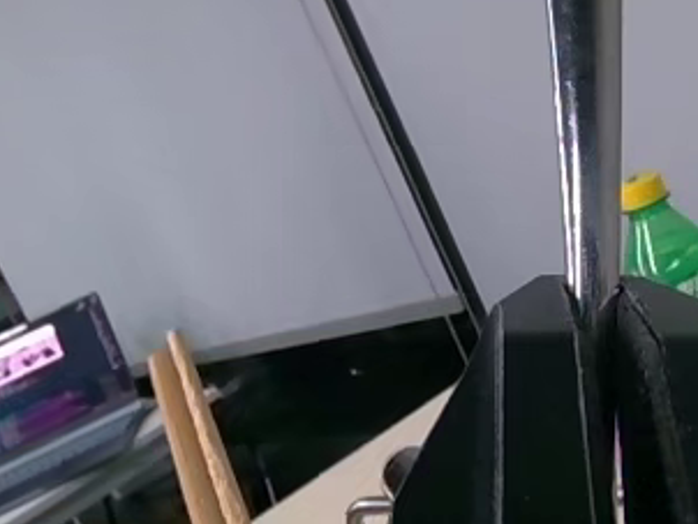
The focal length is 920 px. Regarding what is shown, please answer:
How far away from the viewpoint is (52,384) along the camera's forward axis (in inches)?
54.89

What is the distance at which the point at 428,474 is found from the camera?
0.068m

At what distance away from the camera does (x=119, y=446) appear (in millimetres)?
1291

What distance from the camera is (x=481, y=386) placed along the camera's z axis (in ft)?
0.245

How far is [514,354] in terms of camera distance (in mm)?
77

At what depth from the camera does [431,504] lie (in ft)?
0.215

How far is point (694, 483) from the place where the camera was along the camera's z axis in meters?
0.062

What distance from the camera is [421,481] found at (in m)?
0.068

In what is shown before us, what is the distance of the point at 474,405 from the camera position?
73 mm
